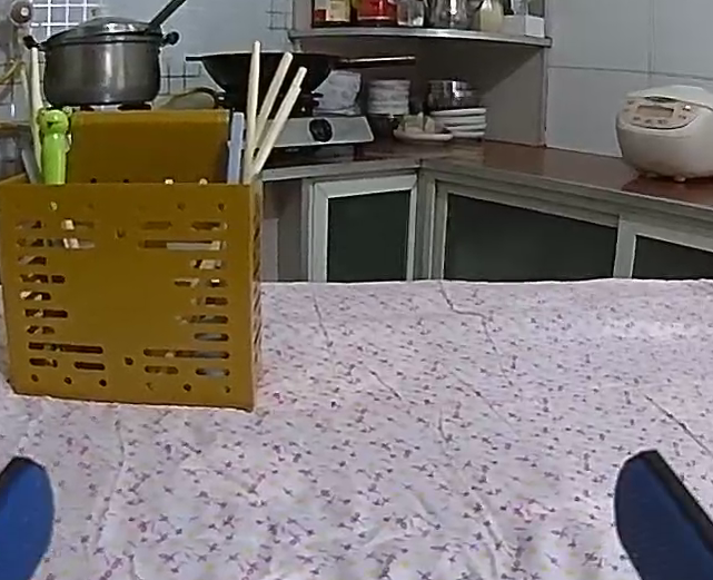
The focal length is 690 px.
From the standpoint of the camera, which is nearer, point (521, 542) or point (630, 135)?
point (521, 542)

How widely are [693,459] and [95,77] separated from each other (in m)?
1.204

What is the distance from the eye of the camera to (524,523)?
288mm

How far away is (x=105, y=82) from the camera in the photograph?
1.206 meters

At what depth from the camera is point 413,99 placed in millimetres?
2064

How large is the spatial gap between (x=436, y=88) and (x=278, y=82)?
166.1 cm

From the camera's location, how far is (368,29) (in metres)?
1.746

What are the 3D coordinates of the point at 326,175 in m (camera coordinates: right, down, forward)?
(-0.060, -0.231, 1.373)

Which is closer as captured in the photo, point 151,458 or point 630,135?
point 151,458

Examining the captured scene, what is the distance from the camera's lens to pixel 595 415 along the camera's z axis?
1.270ft

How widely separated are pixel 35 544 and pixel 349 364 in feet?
1.185

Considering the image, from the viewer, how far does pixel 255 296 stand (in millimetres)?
390

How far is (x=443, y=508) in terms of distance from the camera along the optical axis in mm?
303

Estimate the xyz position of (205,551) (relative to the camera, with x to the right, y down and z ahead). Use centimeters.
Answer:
(-6.2, 10.9, 26.5)

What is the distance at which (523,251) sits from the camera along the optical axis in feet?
4.642

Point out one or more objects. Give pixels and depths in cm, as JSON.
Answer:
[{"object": "rice cooker", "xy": [676, 134], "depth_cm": 126.7}, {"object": "yellow slotted utensil holder", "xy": [131, 284], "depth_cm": 36.6}, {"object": "green utensil", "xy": [53, 145], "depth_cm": 40.0}]

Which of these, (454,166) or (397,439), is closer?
(397,439)

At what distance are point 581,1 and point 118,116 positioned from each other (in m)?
1.684
